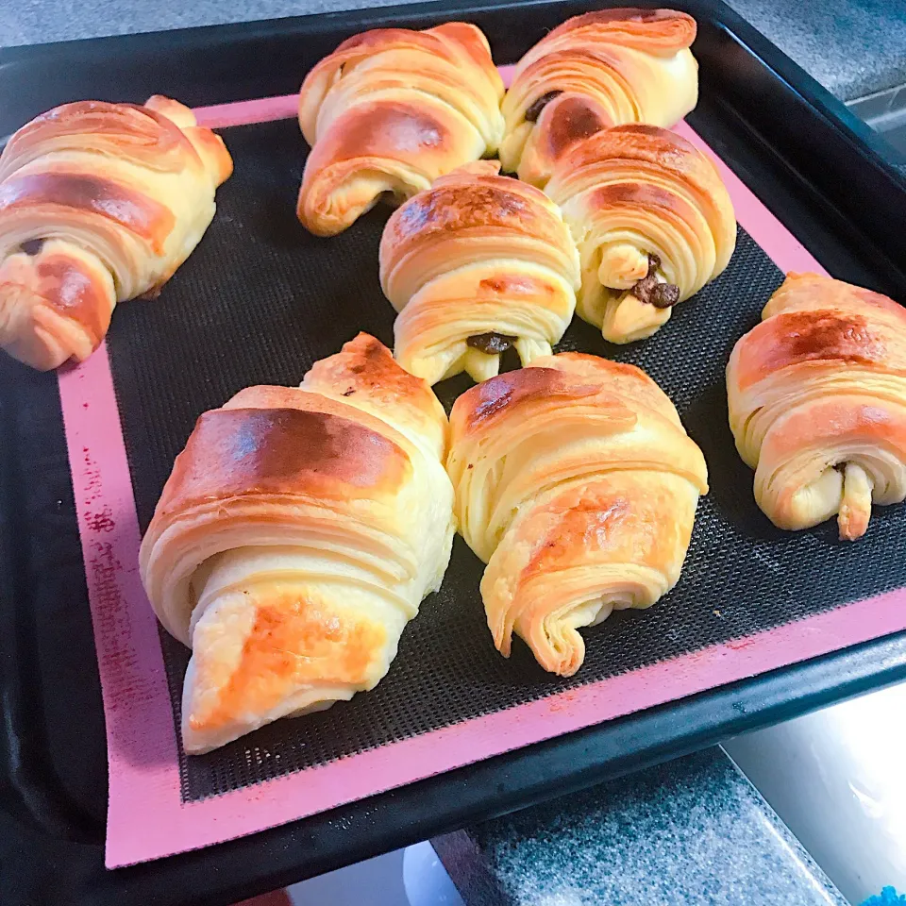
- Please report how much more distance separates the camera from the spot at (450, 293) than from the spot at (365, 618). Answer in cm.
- 6.9 cm
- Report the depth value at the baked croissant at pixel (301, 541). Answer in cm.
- 32.3 cm
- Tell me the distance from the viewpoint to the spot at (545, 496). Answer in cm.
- 35.3 cm
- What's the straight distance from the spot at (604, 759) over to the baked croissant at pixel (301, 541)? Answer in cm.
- 9.3 cm
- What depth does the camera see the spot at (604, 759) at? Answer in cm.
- 32.7 cm
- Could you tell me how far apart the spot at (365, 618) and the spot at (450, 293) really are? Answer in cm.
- 11.6 cm
